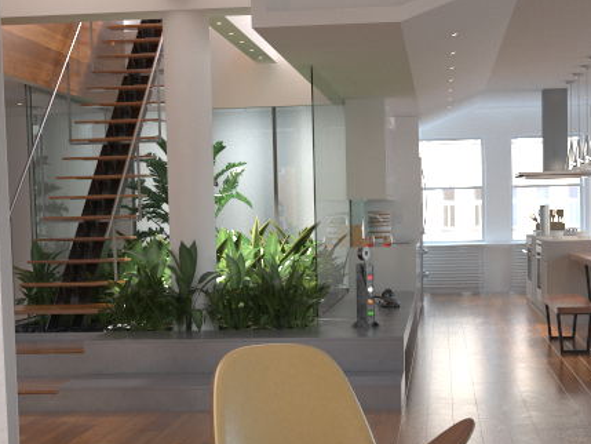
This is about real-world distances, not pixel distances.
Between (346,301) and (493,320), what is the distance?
2408 millimetres

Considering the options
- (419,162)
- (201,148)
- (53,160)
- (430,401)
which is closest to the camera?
(430,401)

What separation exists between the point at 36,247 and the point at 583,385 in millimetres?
4447

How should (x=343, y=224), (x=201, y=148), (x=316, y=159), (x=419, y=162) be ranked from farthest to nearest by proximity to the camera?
(x=419, y=162) > (x=343, y=224) > (x=316, y=159) > (x=201, y=148)

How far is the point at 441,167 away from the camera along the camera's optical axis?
56.5 feet

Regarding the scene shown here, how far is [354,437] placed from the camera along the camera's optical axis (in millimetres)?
3923

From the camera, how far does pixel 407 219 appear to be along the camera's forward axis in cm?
1454

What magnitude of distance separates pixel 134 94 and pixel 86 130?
904 mm

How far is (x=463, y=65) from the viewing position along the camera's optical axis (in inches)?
426

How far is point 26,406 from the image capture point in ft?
24.4

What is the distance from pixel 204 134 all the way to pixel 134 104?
2516mm

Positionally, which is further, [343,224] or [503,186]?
[503,186]

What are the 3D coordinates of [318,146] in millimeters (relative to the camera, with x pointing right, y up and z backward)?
(183, 577, -9551)

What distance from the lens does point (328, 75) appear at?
994 cm

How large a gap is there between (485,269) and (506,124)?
2.01 meters

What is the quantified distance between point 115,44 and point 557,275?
488cm

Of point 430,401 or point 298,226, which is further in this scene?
point 298,226

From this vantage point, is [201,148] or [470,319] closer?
[201,148]

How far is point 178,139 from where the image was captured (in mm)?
8552

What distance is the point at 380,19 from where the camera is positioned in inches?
285

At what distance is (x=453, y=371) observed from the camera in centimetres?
877

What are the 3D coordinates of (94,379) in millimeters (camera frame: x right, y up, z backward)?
(-1270, -997, -7684)

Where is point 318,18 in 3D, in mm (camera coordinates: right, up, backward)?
(139, 1186, -7278)
